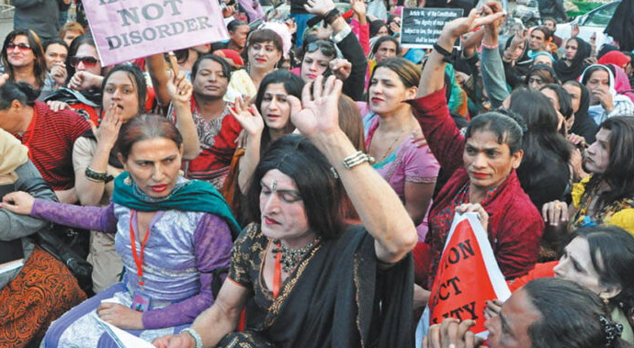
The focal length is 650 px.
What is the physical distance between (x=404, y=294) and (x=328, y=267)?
0.32 m

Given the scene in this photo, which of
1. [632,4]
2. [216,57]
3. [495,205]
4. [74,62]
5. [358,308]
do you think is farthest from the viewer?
[632,4]

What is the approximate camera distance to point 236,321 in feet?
9.32

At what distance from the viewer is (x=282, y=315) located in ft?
8.34

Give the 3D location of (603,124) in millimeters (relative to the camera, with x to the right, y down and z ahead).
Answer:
(1637, -284, 3723)

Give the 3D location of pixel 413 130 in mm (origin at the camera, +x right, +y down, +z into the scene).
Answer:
(585, -263, 3956)

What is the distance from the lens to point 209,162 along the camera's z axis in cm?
443

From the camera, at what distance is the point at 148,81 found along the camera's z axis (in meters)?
5.49

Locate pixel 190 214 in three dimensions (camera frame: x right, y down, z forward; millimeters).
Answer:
(-605, 194, 3106)

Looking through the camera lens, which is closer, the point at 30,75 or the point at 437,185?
the point at 437,185

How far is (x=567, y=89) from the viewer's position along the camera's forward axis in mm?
5761

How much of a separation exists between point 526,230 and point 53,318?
8.51ft

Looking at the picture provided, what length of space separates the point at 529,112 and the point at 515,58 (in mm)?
3918

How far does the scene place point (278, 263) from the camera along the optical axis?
2626 millimetres

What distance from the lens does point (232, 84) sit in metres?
5.39

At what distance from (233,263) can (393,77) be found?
1.76 metres

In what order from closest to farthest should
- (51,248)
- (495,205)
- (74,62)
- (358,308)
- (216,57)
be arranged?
(358,308), (495,205), (51,248), (216,57), (74,62)

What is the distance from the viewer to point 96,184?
3802 millimetres

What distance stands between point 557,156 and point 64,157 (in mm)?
3111

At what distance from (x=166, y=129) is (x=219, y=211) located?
1.60 feet

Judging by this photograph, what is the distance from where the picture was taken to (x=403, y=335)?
2379 millimetres

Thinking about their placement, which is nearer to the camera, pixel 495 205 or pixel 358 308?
pixel 358 308
